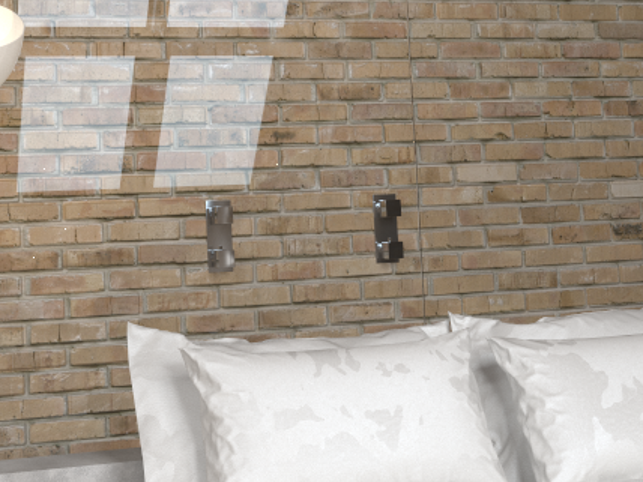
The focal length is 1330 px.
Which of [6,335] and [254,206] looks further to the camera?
[254,206]

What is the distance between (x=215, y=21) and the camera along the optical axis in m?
3.55

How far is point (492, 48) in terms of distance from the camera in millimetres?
3833

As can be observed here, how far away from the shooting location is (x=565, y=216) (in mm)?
3907

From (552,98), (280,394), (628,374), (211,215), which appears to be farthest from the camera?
(552,98)

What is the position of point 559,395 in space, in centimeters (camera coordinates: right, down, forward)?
(57, 36, 325)

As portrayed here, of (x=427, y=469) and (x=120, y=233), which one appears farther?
(x=120, y=233)

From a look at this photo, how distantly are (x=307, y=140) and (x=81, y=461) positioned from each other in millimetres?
1038

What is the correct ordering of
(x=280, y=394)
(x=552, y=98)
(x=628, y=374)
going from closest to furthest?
1. (x=280, y=394)
2. (x=628, y=374)
3. (x=552, y=98)

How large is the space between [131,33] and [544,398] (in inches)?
55.2

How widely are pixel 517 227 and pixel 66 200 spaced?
129 centimetres

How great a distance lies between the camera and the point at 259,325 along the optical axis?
3.59 meters

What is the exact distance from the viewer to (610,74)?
3964 millimetres

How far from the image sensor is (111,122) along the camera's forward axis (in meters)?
3.46

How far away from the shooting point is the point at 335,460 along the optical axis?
2978mm

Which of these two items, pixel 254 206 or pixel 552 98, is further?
pixel 552 98

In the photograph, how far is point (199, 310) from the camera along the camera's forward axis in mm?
3536

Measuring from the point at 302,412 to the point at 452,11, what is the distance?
1369mm

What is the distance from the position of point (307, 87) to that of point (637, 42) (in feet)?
3.49

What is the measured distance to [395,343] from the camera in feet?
11.2

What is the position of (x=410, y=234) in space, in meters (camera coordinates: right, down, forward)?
(0.25, -0.02, 3.74)

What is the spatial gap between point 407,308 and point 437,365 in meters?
0.57

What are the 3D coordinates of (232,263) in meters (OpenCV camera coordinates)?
(-0.24, 0.06, 3.57)
